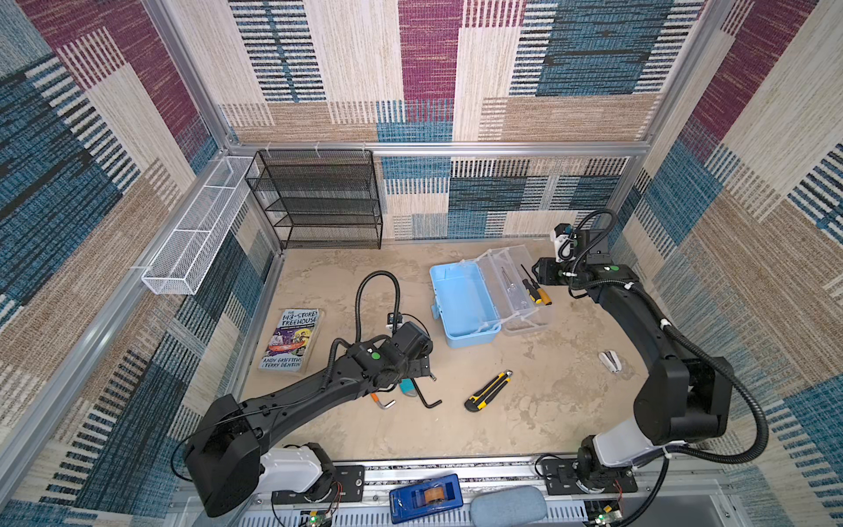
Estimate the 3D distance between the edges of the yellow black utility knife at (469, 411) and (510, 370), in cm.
16.2
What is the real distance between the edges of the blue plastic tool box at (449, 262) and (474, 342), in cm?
28.4
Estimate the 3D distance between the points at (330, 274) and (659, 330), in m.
0.944
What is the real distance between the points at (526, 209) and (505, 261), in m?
0.252
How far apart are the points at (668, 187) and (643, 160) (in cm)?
13.1
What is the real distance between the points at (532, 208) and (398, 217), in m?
0.480
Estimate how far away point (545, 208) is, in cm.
118.3
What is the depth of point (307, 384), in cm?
49.9
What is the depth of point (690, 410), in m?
0.464
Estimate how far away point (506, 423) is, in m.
0.835
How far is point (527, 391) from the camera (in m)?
0.883
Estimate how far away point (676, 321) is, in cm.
89.2
